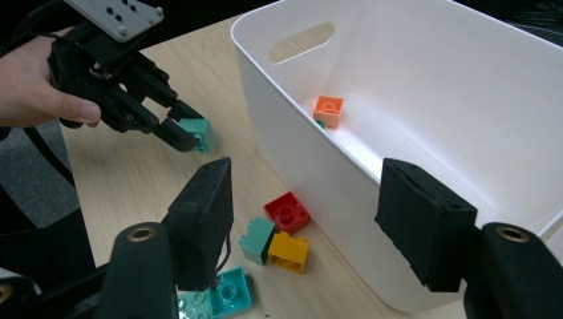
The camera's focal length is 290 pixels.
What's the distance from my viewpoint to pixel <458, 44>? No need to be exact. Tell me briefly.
About 25 centimeters.

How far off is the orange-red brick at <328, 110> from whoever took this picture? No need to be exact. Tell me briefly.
34 centimeters.

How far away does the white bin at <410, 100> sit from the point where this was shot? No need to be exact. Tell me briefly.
Around 32 centimeters.

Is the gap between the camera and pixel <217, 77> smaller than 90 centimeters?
yes

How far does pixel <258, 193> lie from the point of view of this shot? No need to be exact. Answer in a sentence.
Pixel <258, 193> sits about 31 centimeters away.

